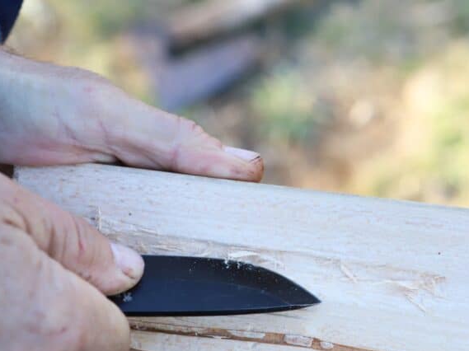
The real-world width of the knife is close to 2.1 cm.
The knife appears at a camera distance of 33.7 cm.
